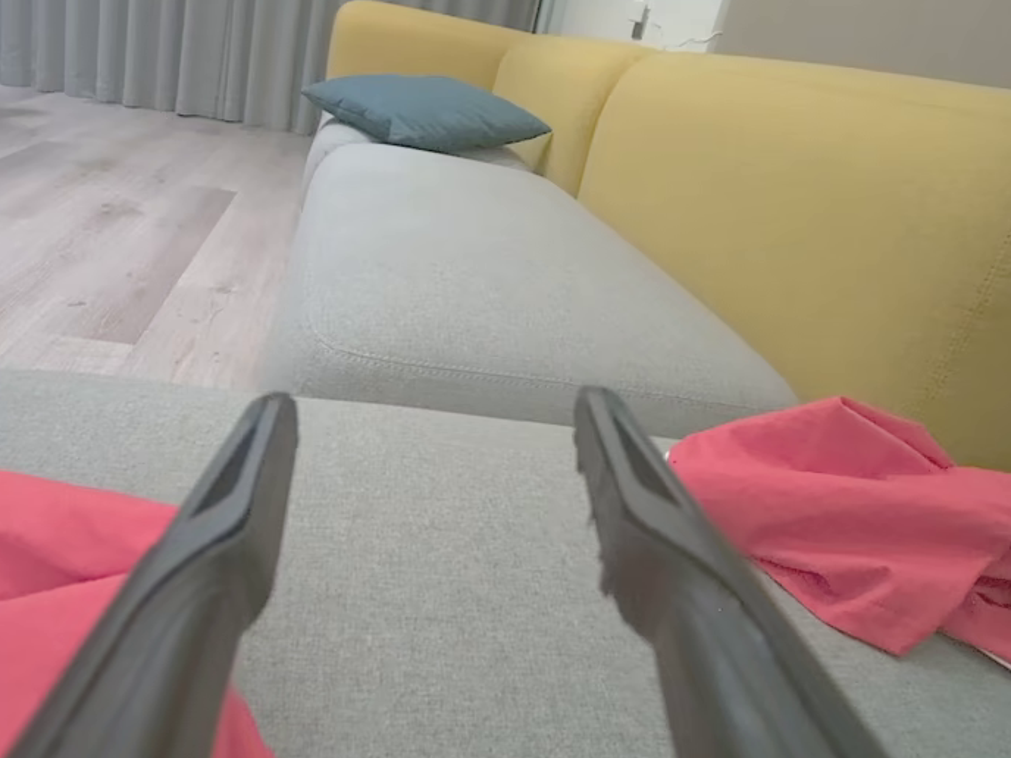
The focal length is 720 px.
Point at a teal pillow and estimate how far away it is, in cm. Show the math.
Location: (440, 115)
Endpoints: (321, 107), (538, 119)
Apparent size = √((538 − 321)² + (119 − 107)²) = 217 px
Physical size ≈ 54.7 cm
Distance from the camera = focal length × physical size / apparent size = 720 × 54.7 / 217 = 181.5 cm
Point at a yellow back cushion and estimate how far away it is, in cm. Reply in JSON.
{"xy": [963, 243], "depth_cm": 64.9}
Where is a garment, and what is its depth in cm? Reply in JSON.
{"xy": [917, 548], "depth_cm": 35.3}
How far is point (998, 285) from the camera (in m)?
0.63
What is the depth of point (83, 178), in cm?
214.9
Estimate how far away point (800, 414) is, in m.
0.41
